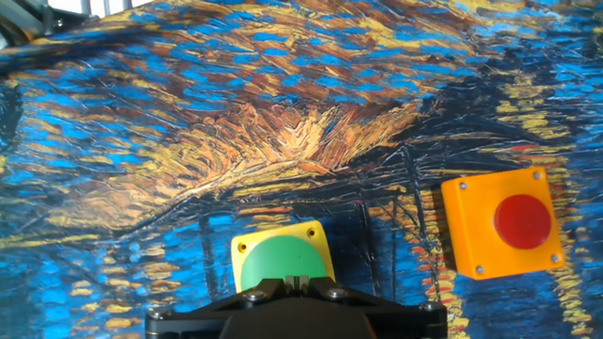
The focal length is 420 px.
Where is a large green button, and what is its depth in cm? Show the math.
Location: (282, 256)
Edges: (231, 261), (328, 249)
Apparent span = √((328 - 231)² + (261 - 249)²) = 98 px
Real span ≈ 7.3 cm
Depth = focal length × real span / apparent span = 420 × 7.3 / 98 = 31.3 cm
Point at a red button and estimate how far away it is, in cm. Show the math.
Location: (504, 224)
Edges: (502, 201), (543, 241)
Apparent span = √((543 - 502)² + (241 - 201)²) = 57 px
Real span ≈ 3.9 cm
Depth = focal length × real span / apparent span = 420 × 3.9 / 57 = 28.7 cm
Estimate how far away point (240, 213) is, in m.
0.386
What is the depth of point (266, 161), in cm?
39.4
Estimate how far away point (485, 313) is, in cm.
37.8
